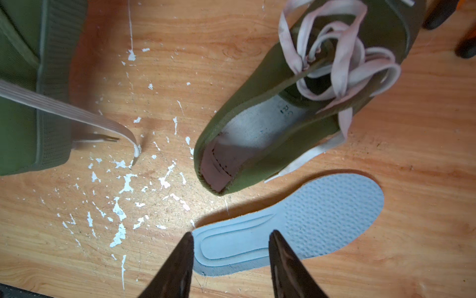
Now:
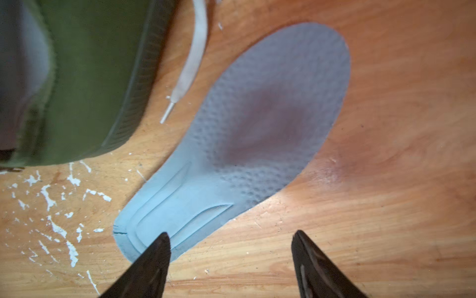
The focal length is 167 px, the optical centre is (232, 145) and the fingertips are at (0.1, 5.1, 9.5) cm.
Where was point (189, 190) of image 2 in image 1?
[262, 231]
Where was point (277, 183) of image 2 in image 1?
[321, 250]
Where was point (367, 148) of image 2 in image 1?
[372, 250]
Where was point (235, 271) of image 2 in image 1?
[260, 296]
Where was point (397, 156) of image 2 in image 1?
[384, 260]
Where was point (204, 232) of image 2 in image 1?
[261, 263]
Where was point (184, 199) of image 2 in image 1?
[256, 235]
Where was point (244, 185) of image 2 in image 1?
[300, 243]
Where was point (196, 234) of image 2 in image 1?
[254, 262]
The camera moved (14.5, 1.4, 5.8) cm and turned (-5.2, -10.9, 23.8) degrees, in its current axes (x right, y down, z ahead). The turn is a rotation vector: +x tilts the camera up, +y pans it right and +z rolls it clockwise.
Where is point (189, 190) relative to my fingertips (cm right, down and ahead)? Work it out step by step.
Same point in image 1: (262, 231)
Lens distortion: small
Without the rotation = (262, 231) rotated by (5.2, 10.9, -23.8) degrees = (325, 192)
Disparity in x = 325 − 189 = 136 px
Pixels from centre = 325 − 232 = 93 px
Depth = (focal length × move right − pixels from centre × move ahead) / disparity = (167 × 14.5 − 93 × 5.8) / 136 = (2421.5 − 539.4) / 136 = 1882.1 / 136 = 13.8 cm
Right of the camera ≈ -3.6 cm
Down from the camera ≈ 3.5 cm
From the fingertips = (right, down, depth) − fingertips = (-3.6, 3.5, 13.8) − (0.1, 5.1, 9.5) = (-3.7, -1.6, 4.3) cm
Between the fingers? no
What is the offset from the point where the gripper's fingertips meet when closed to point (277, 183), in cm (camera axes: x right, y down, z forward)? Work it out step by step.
Same point in image 1: (321, 250)
Lens distortion: small
Without the rotation = (321, 250) rotated by (5.2, 10.9, -23.8) degrees = (399, 189)
Disparity in x = 399 − 277 = 122 px
Pixels from centre = 399 − 232 = 167 px
Depth = (focal length × move right − pixels from centre × move ahead) / disparity = (167 × 14.5 − 167 × 5.8) / 122 = (2421.5 − 968.6) / 122 = 1452.9 / 122 = 11.9 cm
Right of the camera = (x − centre x) × depth / focal length = (277 − 232) × 11.9 / 167 = 3.2 cm
Down from the camera = (y − centre y) × depth / focal length = (183 − 145) × 11.9 / 167 = 2.7 cm
From the fingertips = (right, down, depth) − fingertips = (3.2, 2.7, 11.9) − (0.1, 5.1, 9.5) = (3.1, -2.4, 2.4) cm
Between the fingers? no
